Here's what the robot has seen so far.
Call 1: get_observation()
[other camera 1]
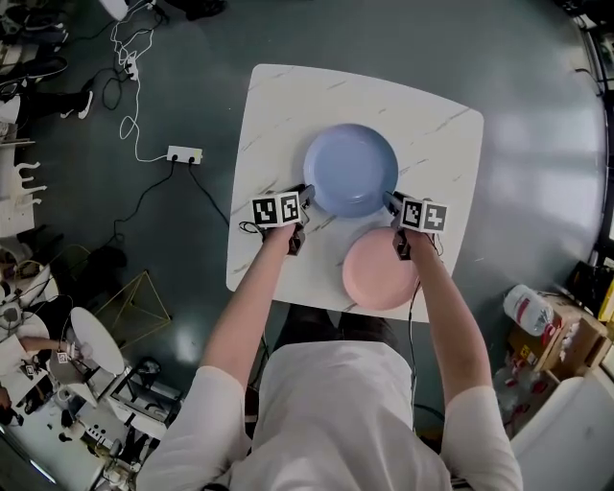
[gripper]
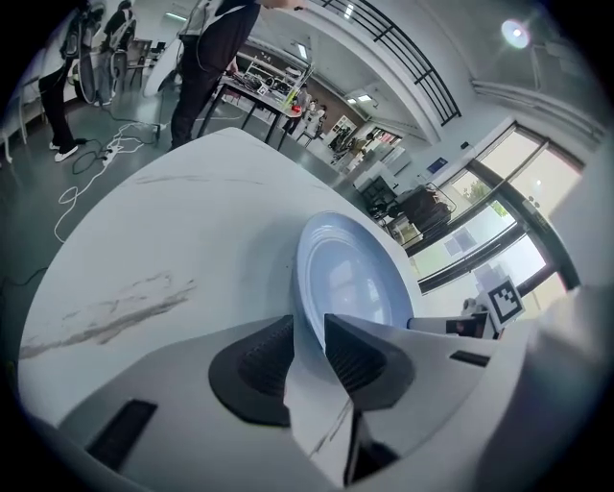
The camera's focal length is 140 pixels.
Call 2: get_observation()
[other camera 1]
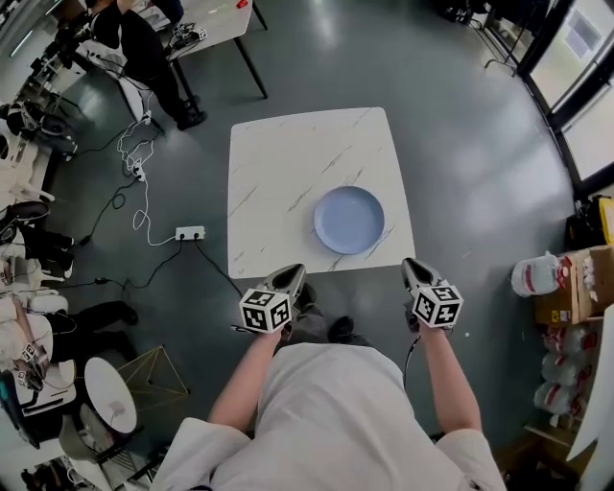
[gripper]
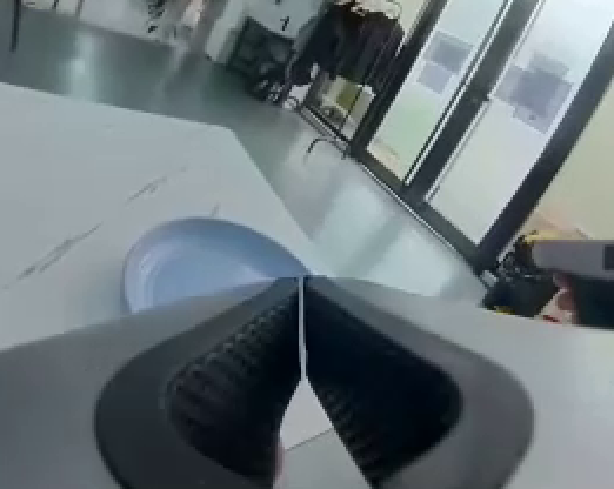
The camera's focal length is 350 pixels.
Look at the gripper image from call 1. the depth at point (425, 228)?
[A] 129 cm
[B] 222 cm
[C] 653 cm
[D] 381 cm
[B]
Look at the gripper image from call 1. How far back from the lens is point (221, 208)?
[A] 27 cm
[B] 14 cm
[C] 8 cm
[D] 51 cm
[B]
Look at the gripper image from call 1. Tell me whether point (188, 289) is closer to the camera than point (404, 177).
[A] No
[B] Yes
[B]
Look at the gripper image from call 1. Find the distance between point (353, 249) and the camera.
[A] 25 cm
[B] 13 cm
[A]
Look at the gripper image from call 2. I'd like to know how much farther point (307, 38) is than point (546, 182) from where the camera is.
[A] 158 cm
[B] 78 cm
[B]
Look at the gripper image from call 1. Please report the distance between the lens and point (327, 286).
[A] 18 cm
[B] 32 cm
[A]
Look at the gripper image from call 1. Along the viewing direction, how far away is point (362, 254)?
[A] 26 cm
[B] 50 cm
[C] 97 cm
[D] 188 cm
[A]
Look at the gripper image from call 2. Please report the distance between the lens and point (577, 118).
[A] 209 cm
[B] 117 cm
[A]
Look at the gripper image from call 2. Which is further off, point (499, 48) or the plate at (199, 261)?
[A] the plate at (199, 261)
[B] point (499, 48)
[B]
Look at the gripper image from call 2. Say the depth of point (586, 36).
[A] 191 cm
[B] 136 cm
[A]
